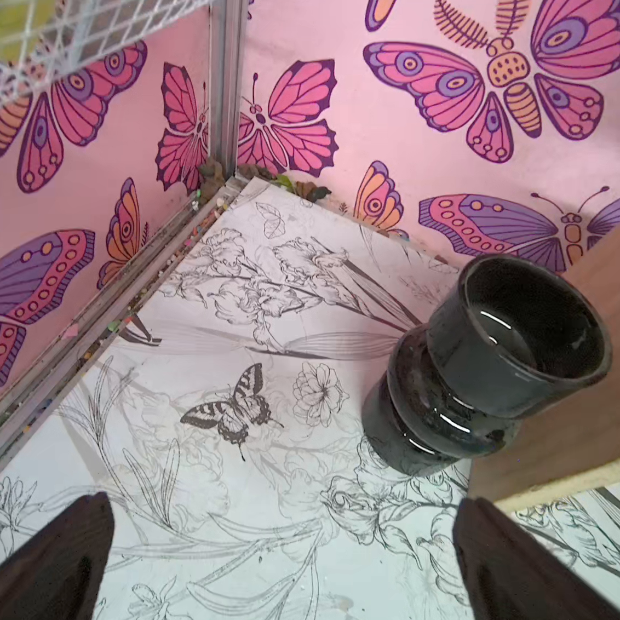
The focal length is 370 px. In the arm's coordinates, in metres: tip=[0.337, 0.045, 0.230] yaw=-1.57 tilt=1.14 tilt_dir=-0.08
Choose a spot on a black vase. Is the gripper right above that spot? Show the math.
Black vase: pixel (485, 362)
Where the gripper would land: (226, 582)
Offset right in the picture ≈ 0.125 m
Offset up in the picture ≈ 0.086 m
Picture right, in the arm's axes = (cos(yaw), sin(yaw)) = (cos(-1.57), sin(-1.57)) = (0.001, -1.000)
Picture up, in the arm's axes = (-sin(yaw), cos(yaw)) = (1.000, 0.001)
Move = offset right × picture right + offset up × picture up = 0.125 × (0.001, -1.000) + 0.086 × (1.000, 0.001) = (0.086, -0.125) m
Goal = tip + move = (0.337, 0.045) + (0.086, -0.125) = (0.423, -0.080) m
Distance to move = √(0.086² + (-0.125)²) = 0.152 m
Lined up (within 0.02 m)? 0.152 ≥ 0.02, so no
